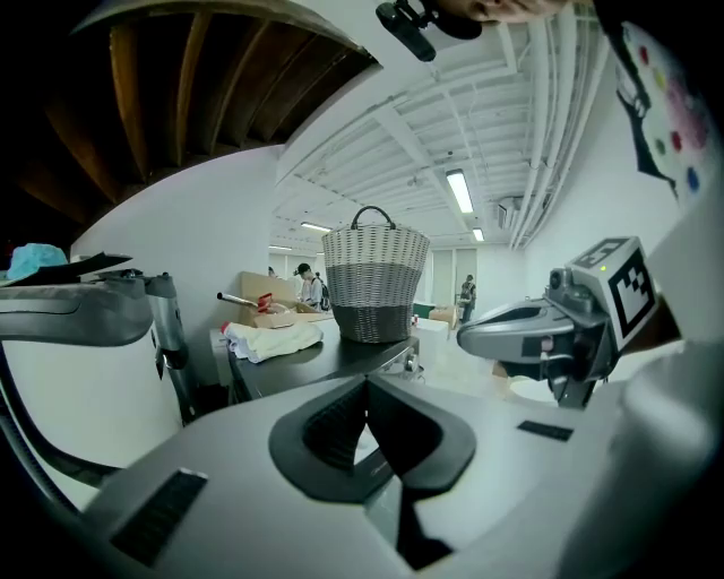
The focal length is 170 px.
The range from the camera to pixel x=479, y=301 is 432 centimetres.
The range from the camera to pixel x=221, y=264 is 124 centimetres.
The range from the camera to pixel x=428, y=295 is 501 centimetres.
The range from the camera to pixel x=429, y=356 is 263 centimetres.
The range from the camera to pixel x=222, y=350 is 88 centimetres.
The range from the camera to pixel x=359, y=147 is 168 centimetres.
